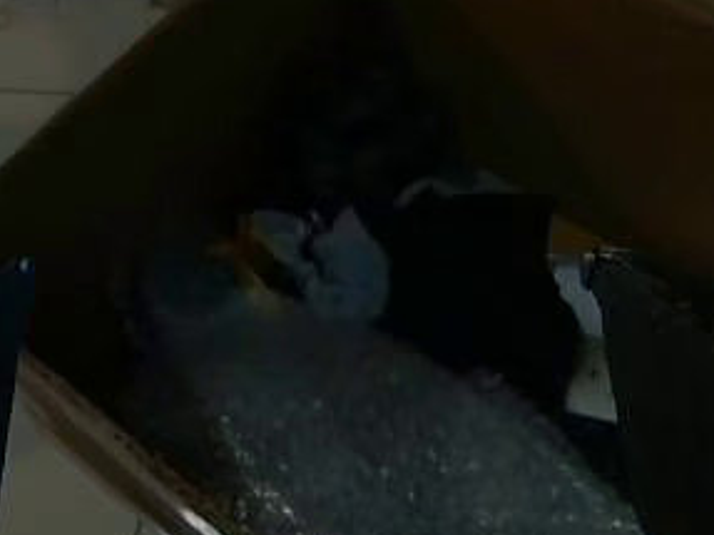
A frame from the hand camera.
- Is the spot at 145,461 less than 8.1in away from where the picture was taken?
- No
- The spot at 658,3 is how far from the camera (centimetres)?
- 39.7cm
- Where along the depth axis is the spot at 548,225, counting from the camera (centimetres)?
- 47.7cm
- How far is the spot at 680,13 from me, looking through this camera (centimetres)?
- 39.4cm
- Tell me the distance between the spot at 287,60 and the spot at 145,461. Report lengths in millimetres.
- 235mm
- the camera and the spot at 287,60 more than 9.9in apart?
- Yes
